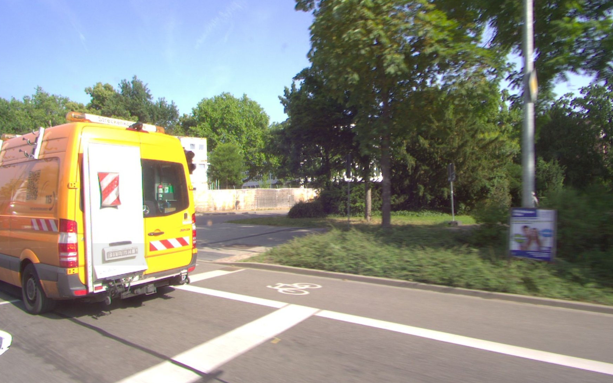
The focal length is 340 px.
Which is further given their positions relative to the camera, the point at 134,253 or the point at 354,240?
the point at 354,240

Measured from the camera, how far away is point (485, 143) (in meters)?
22.1

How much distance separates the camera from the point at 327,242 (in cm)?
768

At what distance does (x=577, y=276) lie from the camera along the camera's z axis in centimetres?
529

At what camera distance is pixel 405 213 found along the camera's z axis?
22101 mm

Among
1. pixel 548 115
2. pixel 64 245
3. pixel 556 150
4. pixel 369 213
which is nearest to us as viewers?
pixel 64 245

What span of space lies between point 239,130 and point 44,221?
55210mm

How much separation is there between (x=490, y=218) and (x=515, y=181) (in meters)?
18.1

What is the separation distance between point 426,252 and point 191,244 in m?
4.85

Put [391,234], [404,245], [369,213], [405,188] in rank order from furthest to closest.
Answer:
[405,188], [369,213], [391,234], [404,245]

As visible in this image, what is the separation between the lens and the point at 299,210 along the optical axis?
23.0m

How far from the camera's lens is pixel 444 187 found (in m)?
21.6

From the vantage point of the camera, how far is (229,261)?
8558mm

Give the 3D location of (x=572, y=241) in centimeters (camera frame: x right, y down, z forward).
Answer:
(497, 91, 626)

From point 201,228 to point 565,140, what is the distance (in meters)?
38.7

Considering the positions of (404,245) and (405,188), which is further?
(405,188)

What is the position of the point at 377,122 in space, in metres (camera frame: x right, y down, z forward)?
(1.88, -1.75, 9.05)

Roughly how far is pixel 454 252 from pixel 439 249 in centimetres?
128

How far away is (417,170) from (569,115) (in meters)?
21.6

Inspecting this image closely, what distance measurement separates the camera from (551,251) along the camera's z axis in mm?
5711

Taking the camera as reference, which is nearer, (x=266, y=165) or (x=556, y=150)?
(x=556, y=150)

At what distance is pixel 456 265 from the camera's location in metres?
5.98

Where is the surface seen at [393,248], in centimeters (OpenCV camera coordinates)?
(190, 119, 736)
